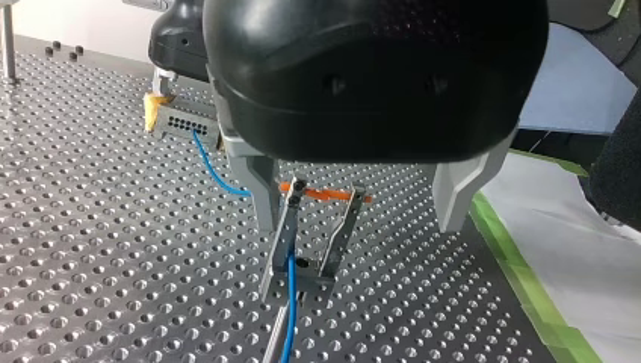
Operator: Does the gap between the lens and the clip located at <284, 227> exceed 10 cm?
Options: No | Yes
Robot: Yes
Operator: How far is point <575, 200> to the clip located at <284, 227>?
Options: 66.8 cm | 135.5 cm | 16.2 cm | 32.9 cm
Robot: 66.8 cm
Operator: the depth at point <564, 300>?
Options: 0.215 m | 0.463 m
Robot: 0.463 m
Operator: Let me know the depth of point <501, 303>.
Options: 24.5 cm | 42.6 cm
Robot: 42.6 cm
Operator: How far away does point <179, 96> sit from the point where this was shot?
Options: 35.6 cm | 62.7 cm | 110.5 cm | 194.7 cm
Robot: 35.6 cm
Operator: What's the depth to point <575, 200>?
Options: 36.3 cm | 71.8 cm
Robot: 71.8 cm
